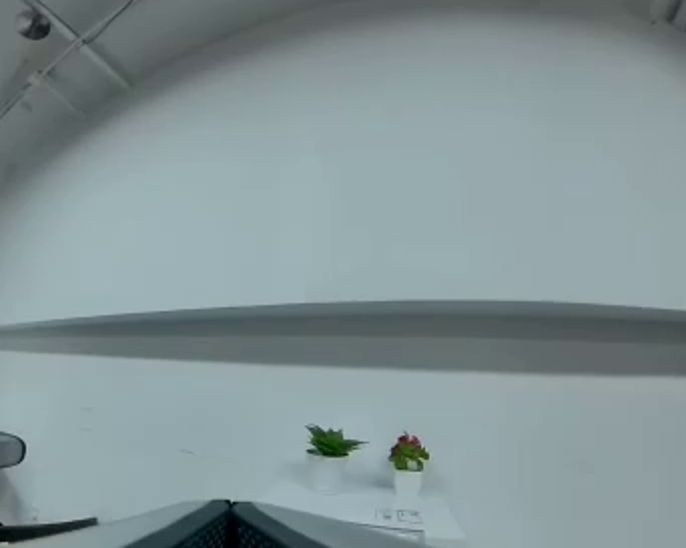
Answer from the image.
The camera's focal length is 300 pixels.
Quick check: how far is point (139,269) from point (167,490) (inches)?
approximately 34.3 in
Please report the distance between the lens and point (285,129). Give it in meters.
approximately 1.137 m
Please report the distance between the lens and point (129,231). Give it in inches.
approximately 42.8 in
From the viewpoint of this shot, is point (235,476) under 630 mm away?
nope
